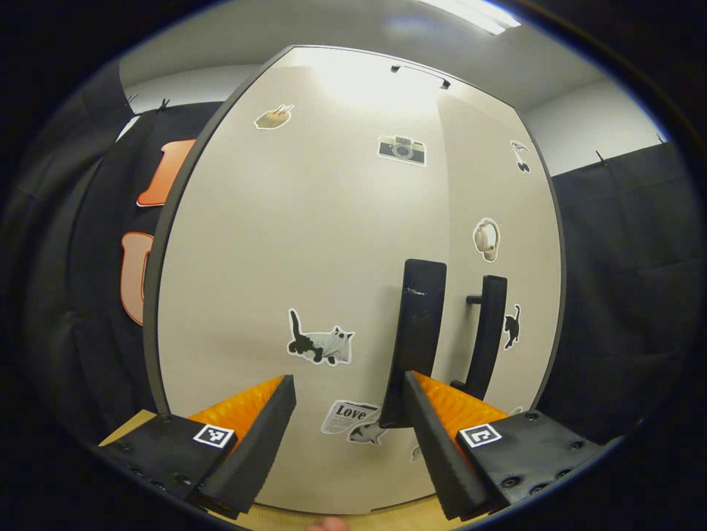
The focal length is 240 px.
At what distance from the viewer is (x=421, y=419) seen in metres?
0.091

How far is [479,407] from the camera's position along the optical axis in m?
0.087

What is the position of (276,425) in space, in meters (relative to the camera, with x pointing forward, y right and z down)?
(0.094, -0.041, 0.097)

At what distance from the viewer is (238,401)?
0.095 metres

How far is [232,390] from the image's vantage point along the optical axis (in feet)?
0.533

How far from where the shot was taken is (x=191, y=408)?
0.487 feet

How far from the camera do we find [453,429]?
2.80 inches

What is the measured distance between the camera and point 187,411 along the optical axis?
14.6cm

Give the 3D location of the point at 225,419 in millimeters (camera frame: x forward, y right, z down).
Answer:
(75, -59, 81)

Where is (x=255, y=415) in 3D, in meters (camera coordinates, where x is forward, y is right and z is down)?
(0.084, -0.047, 0.082)

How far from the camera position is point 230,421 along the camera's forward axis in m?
0.074

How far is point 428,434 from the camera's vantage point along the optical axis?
75 millimetres
